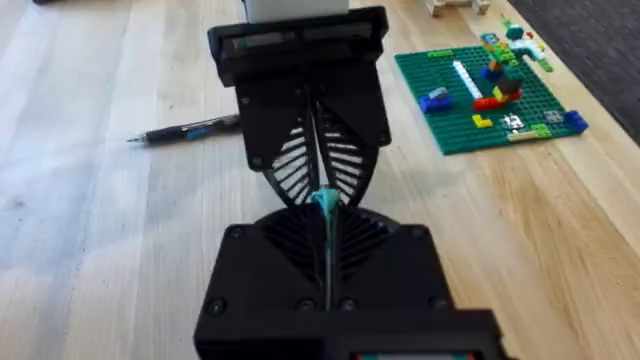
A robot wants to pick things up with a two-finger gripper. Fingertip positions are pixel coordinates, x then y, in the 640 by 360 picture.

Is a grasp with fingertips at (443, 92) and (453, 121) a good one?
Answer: Yes

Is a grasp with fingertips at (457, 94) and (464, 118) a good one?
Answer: No

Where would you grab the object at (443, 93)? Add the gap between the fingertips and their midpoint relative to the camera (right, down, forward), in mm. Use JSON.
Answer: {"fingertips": [[424, 94], [449, 118]], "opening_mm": 42, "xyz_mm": [123, -76, 402]}

